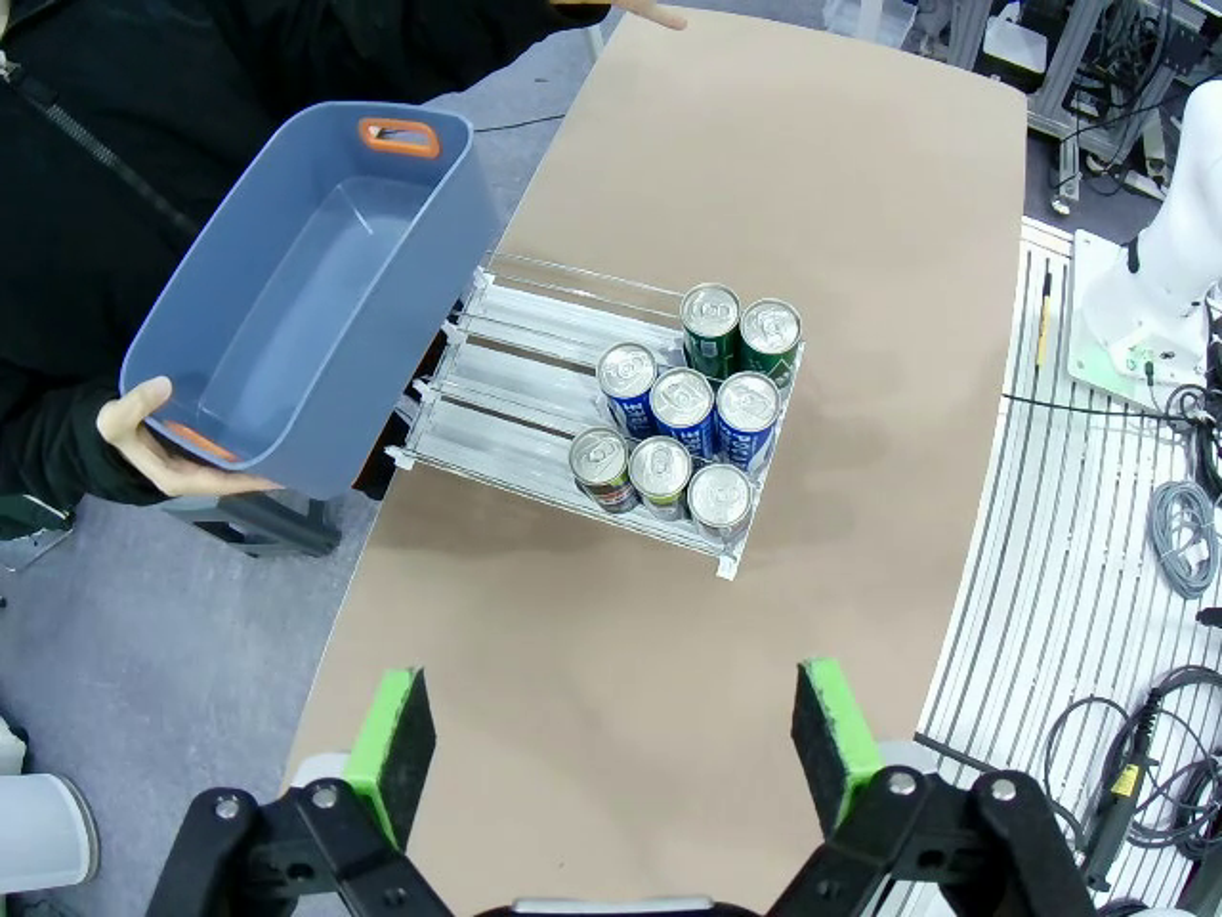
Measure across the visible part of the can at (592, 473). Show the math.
Physical size ≈ 4.4 cm
Opposite edges: (574, 477), (627, 466)
Size in pixels = √((627 - 574)² + (477 - 466)²) = 54 px
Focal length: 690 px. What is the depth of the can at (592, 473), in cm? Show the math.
Depth = focal length · physical size / size in pixels = 690 · 4.4 / 54 = 56.2 cm
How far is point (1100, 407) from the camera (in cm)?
75.0
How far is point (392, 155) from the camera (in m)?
0.517
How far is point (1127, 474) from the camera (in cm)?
72.3
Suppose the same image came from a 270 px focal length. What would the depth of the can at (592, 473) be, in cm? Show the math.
Depth = focal length · physical size / size in pixels = 270 · 4.4 / 54 = 22.0 cm
